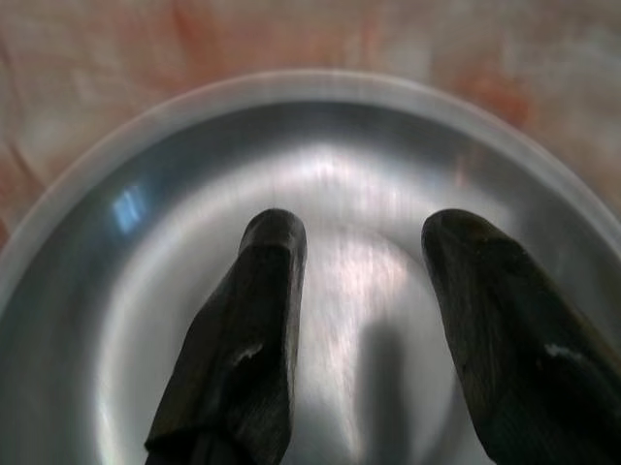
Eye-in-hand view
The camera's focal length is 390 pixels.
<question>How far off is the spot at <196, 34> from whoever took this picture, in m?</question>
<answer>0.209 metres.</answer>
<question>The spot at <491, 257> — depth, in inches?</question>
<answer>2.8 inches.</answer>
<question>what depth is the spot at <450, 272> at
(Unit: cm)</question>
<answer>8.2 centimetres.</answer>
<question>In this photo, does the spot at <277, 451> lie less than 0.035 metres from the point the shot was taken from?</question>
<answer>No.</answer>
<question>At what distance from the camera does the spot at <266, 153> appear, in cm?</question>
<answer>15.8 centimetres.</answer>
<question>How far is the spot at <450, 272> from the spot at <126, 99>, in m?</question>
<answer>0.165 metres.</answer>
